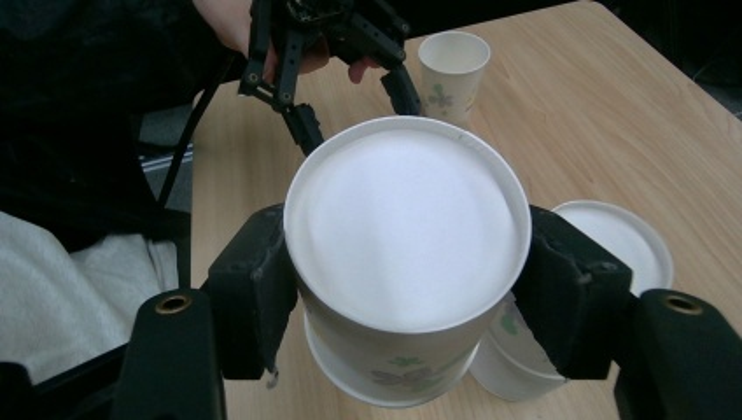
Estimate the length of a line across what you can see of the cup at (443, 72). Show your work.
Physical span ~ 6.3 cm
Opposite edges: (422, 65), (478, 85)
Span in pixels = sqrt((478 - 422)**2 + (85 - 65)**2) = 59 px
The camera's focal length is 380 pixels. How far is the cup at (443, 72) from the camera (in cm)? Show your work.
Distance = focal length * physical span / span in pixels = 380 * 6.3 / 59 = 40.6 cm
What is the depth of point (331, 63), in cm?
52.4
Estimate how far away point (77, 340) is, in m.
0.286
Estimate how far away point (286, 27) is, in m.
0.245
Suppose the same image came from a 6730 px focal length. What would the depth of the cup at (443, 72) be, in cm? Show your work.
Distance = focal length * physical span / span in pixels = 6730 * 6.3 / 59 = 718.6 cm
